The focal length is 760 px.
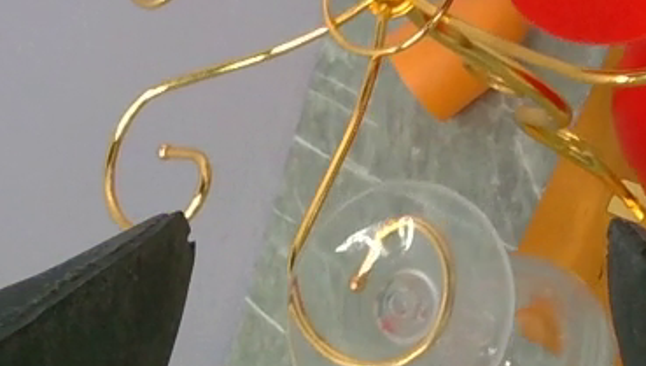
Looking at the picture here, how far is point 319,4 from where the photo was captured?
2.342 feet

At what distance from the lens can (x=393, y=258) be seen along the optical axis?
8.63 inches

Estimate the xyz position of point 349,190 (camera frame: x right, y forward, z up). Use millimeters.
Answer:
(24, 652, -6)

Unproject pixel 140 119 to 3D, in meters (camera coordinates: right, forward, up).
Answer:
(-0.135, 0.591, 0.048)

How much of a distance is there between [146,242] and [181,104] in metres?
0.50

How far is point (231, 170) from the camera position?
0.66 meters

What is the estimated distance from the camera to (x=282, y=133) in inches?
27.56

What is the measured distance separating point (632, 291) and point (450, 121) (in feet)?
1.61

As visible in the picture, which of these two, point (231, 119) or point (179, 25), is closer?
point (179, 25)

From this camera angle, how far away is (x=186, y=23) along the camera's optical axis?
0.61m

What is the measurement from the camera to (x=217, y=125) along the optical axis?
643 millimetres

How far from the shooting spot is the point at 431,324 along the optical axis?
209 millimetres

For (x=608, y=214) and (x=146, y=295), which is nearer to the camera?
(x=146, y=295)

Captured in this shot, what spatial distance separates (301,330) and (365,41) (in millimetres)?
496

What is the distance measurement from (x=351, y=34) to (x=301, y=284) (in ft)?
1.64

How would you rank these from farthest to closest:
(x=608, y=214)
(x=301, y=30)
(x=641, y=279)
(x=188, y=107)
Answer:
(x=301, y=30) → (x=188, y=107) → (x=608, y=214) → (x=641, y=279)

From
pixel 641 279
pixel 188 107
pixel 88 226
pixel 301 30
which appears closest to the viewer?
pixel 641 279

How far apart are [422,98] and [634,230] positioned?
43.3cm

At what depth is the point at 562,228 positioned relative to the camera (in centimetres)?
50.7

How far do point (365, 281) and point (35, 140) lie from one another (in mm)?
375

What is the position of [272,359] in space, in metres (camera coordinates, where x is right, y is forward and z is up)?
(-0.040, 0.648, -0.146)

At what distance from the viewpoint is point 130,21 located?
0.57 metres
